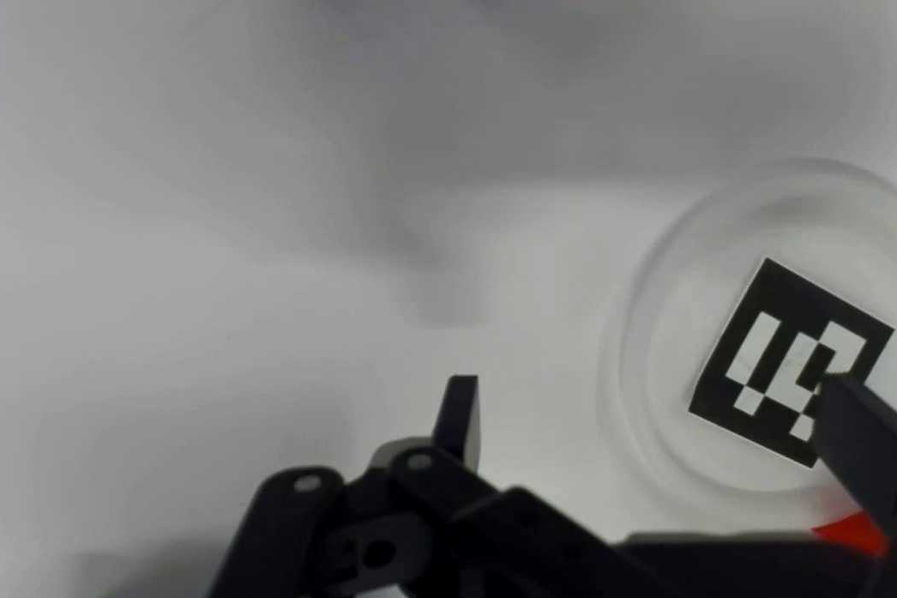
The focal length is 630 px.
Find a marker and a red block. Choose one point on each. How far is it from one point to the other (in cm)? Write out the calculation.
Marker: pixel (780, 361), depth ~ 20.9 cm
Red block: pixel (855, 531), depth ~ 21.7 cm
Difference across the image ~ 6.6 cm
Depth difference = 21.7 - 20.9 = 0.8 cm
Straight-line distance = sqrt(difference across the image**2 + depth difference**2) = sqrt(6.6**2 + 0.8**2) = 6.6 cm
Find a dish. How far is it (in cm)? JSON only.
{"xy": [690, 292], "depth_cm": 19.9}
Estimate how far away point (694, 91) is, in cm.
18.6
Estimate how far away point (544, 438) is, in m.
0.203
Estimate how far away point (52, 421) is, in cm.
17.9
